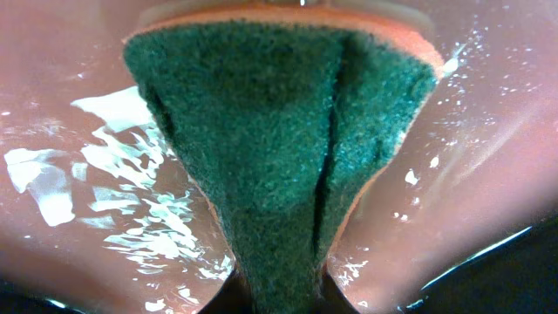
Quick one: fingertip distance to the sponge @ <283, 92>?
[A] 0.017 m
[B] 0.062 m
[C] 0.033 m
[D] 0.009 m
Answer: B
